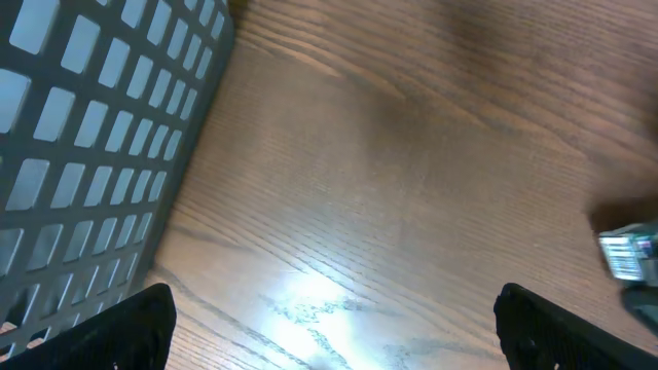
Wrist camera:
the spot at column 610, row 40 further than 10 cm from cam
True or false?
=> true
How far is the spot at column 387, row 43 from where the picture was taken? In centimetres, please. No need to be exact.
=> ~31 cm
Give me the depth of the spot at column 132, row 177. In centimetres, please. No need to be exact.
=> ~23 cm
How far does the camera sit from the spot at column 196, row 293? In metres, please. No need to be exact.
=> ~0.32 m
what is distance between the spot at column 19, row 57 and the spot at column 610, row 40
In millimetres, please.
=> ~401 mm
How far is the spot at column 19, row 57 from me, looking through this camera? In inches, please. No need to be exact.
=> ~5 in
